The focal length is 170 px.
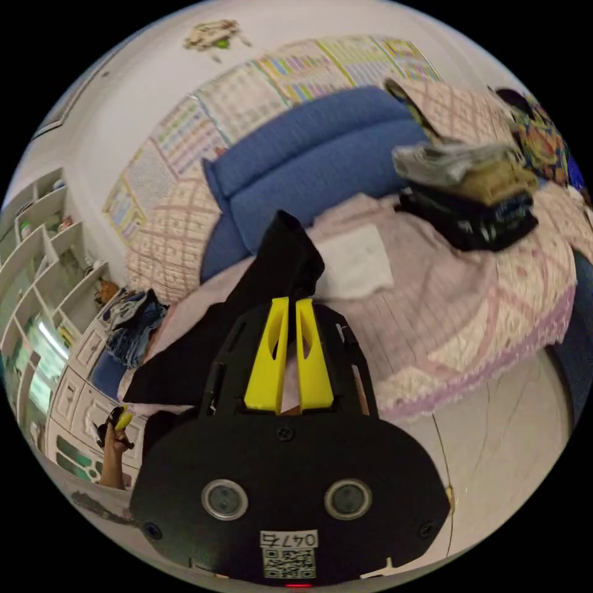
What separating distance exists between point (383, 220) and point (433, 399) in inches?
28.99

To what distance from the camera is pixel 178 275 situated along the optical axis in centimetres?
123.7

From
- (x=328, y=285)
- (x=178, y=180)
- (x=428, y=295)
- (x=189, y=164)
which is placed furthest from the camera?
(x=189, y=164)

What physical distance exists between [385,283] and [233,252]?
107.8cm

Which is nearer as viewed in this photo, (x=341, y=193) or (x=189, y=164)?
(x=341, y=193)

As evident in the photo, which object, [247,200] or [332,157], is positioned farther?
[247,200]

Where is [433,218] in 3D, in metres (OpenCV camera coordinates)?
(0.496, -0.316, 0.480)

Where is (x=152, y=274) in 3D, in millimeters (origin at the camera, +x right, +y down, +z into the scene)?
(-1396, -282, 1292)

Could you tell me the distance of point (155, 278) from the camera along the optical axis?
129.6 centimetres

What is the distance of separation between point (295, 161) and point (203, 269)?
39.44 inches

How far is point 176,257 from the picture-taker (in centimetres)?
116.9

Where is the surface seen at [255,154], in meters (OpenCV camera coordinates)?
(-0.279, -0.963, 0.852)

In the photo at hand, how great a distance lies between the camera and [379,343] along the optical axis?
14.02 inches

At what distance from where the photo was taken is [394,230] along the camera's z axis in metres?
0.617

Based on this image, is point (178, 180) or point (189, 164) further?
point (189, 164)

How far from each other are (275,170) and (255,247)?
1.729 ft

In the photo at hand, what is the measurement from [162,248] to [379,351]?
5.444 feet

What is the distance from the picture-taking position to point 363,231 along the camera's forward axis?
701 mm

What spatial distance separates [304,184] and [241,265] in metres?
0.680

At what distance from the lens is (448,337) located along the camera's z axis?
0.944 ft

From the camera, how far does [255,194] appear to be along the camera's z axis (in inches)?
37.28

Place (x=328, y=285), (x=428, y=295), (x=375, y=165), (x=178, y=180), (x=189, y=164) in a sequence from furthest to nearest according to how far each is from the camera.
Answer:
(x=189, y=164) > (x=178, y=180) > (x=375, y=165) > (x=328, y=285) > (x=428, y=295)

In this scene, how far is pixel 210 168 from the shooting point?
100.4 centimetres
